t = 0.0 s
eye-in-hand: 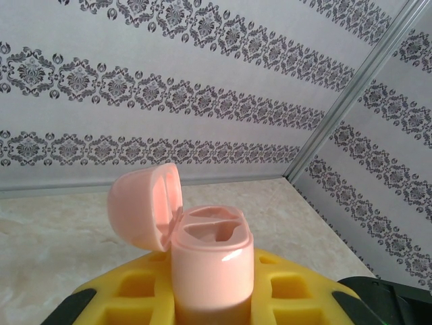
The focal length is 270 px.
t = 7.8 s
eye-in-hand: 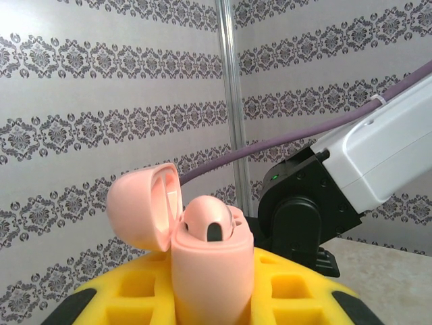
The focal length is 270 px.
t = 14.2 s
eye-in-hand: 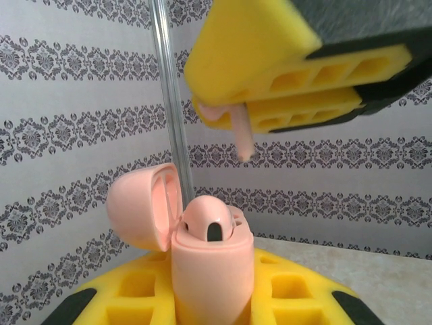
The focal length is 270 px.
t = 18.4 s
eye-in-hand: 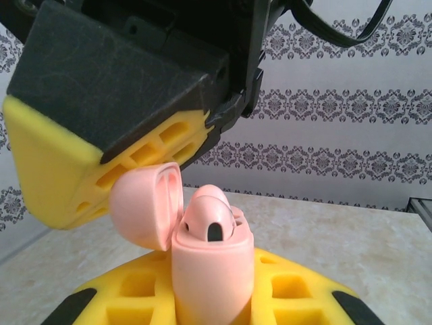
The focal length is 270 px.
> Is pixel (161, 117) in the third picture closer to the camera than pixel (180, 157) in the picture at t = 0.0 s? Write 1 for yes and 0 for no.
0
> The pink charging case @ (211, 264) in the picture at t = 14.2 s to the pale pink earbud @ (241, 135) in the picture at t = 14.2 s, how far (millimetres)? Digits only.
45
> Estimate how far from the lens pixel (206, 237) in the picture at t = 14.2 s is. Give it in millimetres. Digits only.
61
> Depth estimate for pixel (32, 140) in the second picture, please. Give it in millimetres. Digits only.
453
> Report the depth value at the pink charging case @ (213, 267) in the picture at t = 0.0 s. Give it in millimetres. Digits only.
57
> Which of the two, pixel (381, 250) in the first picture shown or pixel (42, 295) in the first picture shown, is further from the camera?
pixel (381, 250) in the first picture shown
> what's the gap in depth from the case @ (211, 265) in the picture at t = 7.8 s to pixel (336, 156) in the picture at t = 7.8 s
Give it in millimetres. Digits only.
125
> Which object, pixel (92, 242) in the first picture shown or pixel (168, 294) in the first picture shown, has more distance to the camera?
pixel (92, 242) in the first picture shown
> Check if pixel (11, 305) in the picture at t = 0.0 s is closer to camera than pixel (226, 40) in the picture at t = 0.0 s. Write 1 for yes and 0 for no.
1
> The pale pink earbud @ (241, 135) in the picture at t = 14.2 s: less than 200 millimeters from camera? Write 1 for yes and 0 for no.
1
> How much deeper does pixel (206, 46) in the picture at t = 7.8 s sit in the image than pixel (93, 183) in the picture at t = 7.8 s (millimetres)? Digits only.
227
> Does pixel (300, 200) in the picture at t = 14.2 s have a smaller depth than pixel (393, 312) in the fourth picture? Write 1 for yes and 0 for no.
0
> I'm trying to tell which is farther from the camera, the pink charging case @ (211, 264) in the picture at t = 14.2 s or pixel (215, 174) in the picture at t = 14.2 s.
pixel (215, 174) in the picture at t = 14.2 s
